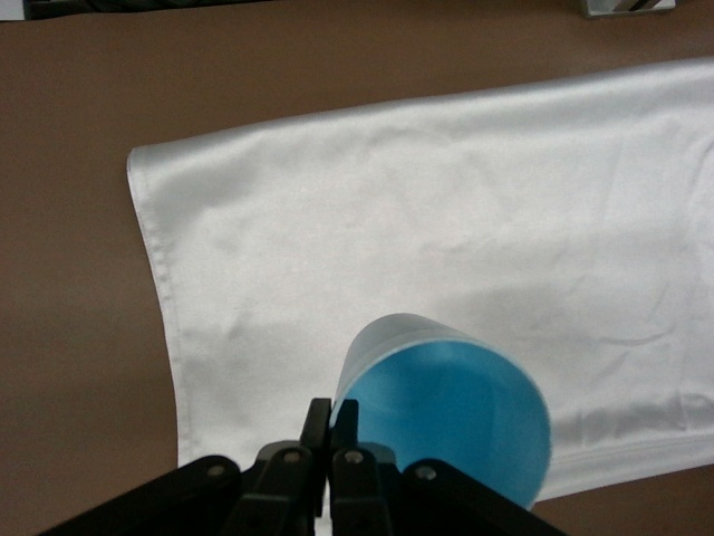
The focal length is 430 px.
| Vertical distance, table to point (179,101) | 0 centimetres. |
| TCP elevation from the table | 21 centimetres. |
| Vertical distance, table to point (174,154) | 2 centimetres. |
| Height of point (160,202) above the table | 2 centimetres. |
